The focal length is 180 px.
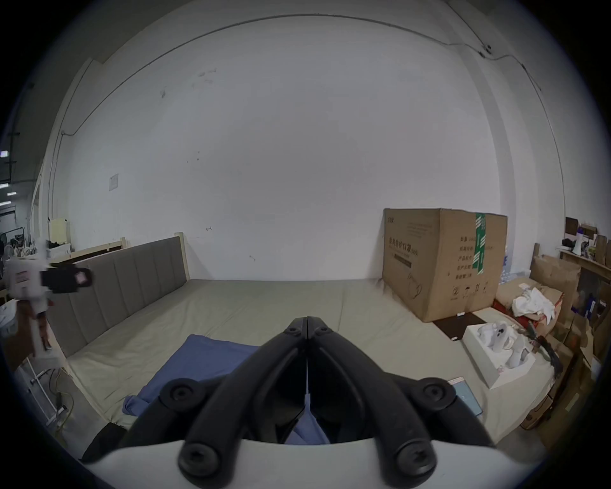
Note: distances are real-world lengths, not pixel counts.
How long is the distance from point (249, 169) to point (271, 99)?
0.57 m

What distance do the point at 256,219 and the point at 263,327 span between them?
0.73m

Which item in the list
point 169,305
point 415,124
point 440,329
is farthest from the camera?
point 415,124

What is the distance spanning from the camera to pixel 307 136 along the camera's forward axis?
3.513 ft

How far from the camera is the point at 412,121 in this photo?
99.7 centimetres

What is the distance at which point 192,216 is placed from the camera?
119.2cm

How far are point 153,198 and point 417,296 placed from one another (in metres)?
2.00

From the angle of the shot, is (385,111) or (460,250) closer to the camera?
(460,250)

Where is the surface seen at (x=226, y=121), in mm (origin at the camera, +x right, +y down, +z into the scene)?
(-584, -916, 1060)

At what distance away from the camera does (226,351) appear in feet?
1.71

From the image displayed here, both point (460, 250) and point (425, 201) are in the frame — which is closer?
point (460, 250)

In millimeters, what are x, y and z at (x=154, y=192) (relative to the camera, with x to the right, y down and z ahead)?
(-1308, -451, 1163)

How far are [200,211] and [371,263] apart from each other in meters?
1.29

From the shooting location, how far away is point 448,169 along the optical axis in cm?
104.2

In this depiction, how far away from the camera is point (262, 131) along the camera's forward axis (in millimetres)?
1072

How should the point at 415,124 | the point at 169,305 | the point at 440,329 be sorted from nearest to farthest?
the point at 440,329, the point at 169,305, the point at 415,124

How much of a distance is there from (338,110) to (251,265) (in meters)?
1.25

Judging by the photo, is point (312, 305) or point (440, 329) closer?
point (440, 329)

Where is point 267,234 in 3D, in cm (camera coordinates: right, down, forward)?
(-25.7, -6.8, 119.6)

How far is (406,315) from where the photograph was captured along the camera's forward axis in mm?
705

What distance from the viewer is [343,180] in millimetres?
1116

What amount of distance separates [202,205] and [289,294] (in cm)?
89.5

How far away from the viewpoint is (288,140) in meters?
1.08
